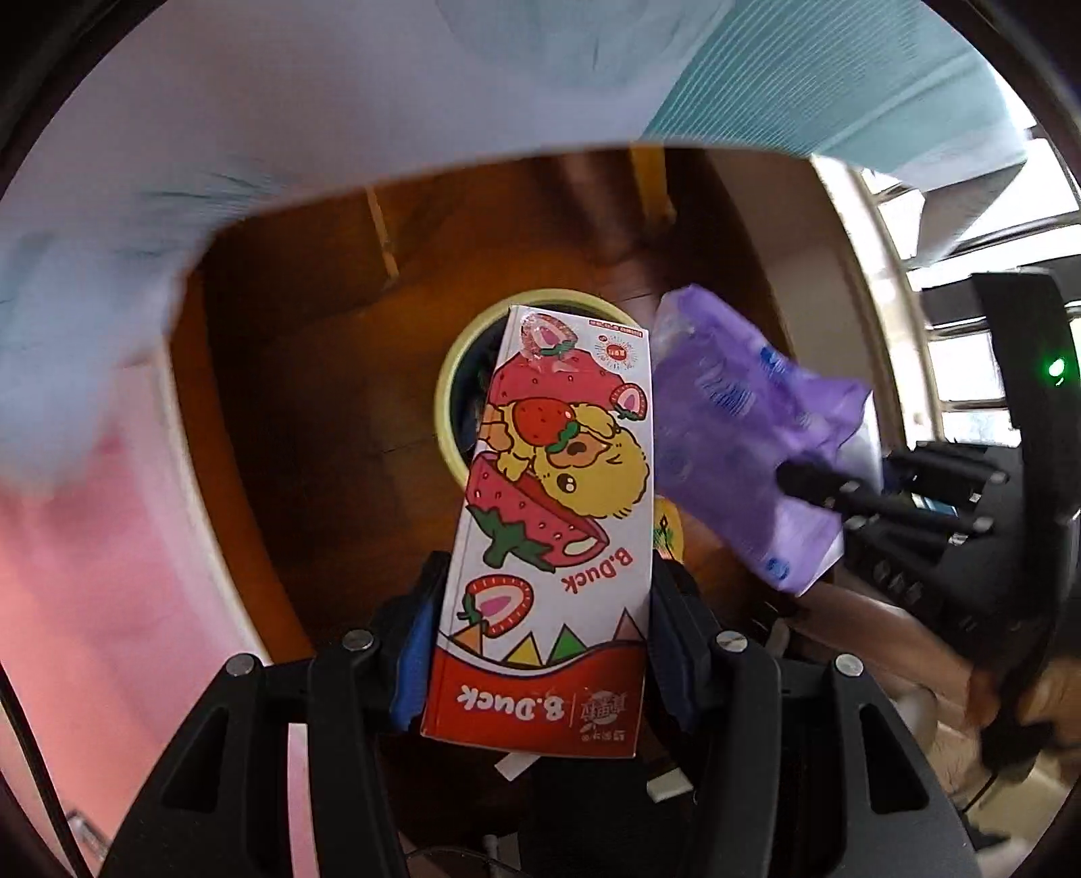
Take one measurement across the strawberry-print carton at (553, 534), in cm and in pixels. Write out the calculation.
Physical size ≈ 4.7 cm
Endpoints: (460, 519), (650, 551)
Apparent size = √((650 - 460)² + (551 - 519)²) = 193 px
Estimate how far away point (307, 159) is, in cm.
8.1
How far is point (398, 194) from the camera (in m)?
0.48
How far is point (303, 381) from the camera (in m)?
0.57
